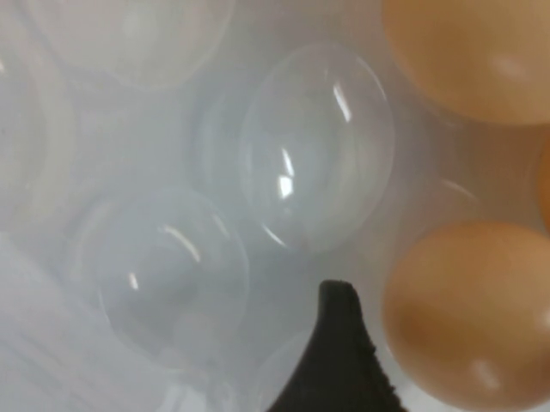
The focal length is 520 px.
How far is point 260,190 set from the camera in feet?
0.431

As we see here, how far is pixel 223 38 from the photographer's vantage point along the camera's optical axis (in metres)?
0.122

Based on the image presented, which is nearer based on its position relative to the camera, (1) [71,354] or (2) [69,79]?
(2) [69,79]

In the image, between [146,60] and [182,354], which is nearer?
[146,60]

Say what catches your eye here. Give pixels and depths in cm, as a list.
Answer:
- egg (469, 314): 10.8 cm

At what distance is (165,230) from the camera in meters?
0.141

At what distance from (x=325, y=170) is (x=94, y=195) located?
60 millimetres

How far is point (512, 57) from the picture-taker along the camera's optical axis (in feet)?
0.280

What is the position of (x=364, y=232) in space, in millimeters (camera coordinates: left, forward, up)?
(-23, 136, -6)

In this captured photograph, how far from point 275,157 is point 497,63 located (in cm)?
5.7

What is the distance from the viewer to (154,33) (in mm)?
121

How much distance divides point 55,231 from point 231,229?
0.156ft

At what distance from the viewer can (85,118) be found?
0.129m

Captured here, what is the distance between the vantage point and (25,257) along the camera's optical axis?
0.148 metres

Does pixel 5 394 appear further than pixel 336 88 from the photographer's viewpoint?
Yes

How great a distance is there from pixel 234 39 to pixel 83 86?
38mm

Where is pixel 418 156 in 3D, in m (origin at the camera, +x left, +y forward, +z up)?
(-0.034, 0.128, 0.013)

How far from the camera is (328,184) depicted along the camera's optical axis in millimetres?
131
